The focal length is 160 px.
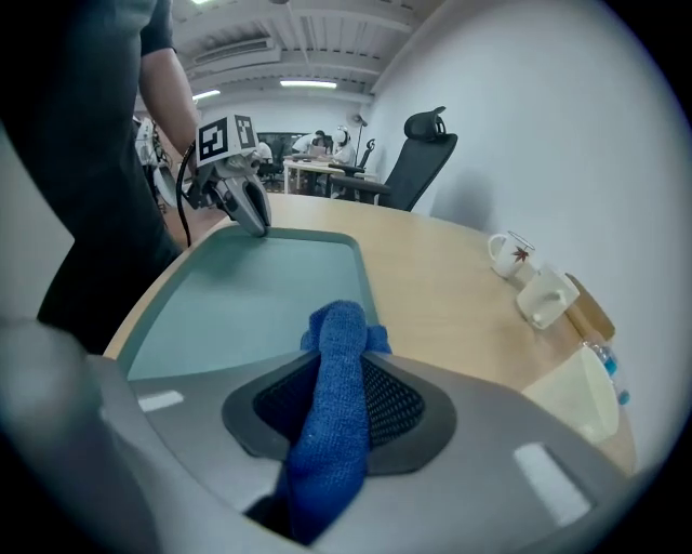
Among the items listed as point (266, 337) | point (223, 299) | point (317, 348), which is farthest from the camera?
point (223, 299)

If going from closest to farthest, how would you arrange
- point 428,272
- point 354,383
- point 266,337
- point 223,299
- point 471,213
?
point 354,383 → point 266,337 → point 223,299 → point 428,272 → point 471,213

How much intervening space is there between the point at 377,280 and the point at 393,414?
17.1cm

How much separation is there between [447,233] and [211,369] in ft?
1.862

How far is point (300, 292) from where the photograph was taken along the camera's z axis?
18.6 centimetres

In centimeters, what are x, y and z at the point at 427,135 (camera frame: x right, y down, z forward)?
(41.5, -66.9, 61.5)

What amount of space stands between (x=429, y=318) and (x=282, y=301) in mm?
173

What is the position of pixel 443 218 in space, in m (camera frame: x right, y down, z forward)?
(0.666, -0.353, 0.957)

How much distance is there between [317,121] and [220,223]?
442.8cm

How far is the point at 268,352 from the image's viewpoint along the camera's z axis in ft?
0.415

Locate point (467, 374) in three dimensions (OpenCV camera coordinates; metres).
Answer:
(0.127, 0.106, 0.126)

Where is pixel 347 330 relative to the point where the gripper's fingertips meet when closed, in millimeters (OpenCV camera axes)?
(10, -13, 1)

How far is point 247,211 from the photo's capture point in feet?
0.722

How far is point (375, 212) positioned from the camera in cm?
45.4

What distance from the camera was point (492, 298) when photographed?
0.744 ft

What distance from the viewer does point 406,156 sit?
2.729ft

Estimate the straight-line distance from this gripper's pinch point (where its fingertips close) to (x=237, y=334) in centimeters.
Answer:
9.6

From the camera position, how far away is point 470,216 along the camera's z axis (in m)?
0.735

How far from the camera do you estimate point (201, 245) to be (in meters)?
0.204

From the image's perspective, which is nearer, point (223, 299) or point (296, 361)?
point (296, 361)

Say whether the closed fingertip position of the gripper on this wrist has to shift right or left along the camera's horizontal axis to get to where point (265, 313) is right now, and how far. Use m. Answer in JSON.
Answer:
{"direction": "left", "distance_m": 0.073}

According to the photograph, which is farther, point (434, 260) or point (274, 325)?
point (434, 260)

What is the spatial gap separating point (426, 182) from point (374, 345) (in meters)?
0.775

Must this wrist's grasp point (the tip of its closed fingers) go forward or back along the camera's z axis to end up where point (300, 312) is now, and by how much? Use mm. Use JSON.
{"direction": "forward", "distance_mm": 58}

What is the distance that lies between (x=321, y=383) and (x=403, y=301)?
0.147 metres

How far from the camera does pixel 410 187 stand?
740 mm
